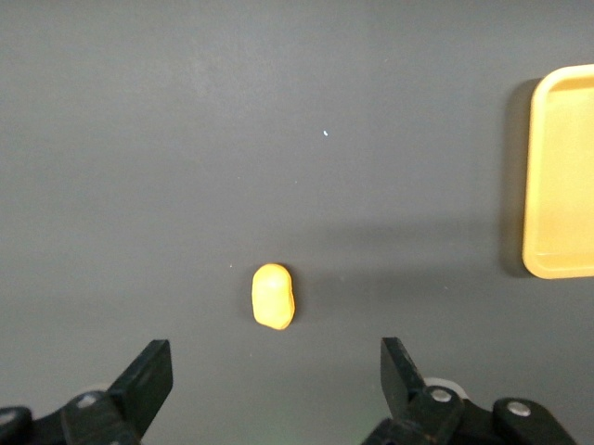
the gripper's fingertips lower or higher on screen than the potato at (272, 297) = lower
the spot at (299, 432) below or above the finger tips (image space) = below
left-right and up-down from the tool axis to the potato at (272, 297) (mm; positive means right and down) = (-27, 58)
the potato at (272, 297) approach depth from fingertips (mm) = 308
